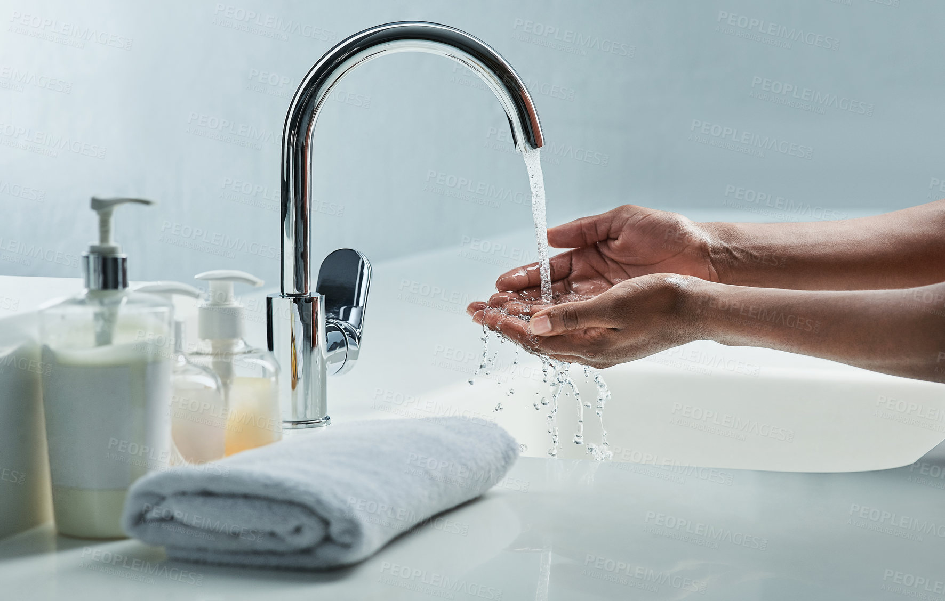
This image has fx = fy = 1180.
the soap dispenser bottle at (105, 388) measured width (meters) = 0.071
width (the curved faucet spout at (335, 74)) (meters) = 0.186
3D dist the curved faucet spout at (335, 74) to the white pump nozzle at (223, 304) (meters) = 0.204
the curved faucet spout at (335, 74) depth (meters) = 0.873
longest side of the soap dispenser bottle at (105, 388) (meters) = 0.192
